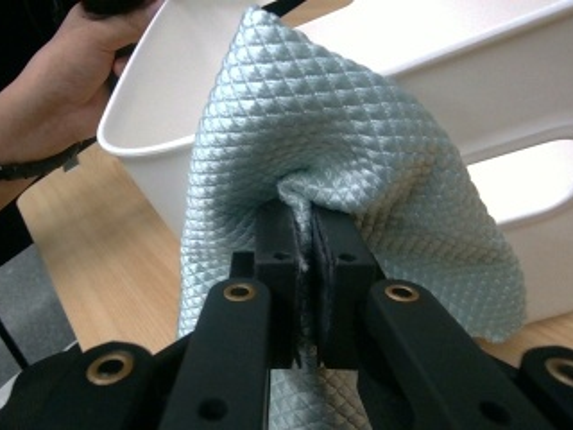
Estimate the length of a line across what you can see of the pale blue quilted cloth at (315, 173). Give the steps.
Actual size ≈ 6.7 cm
Edge pixels: (193, 171), (468, 176)
Apparent size = √((468 - 193)² + (176 - 171)²) = 275 px
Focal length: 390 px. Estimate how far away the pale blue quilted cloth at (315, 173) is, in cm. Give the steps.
Distance = focal length × actual size / apparent size = 390 × 6.7 / 275 = 9.5 cm
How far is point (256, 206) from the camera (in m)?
0.10
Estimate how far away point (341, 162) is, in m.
0.09
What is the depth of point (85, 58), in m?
0.28
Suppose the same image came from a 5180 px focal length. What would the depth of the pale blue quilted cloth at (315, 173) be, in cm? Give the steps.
Distance = focal length × actual size / apparent size = 5180 × 6.7 / 275 = 126.2 cm
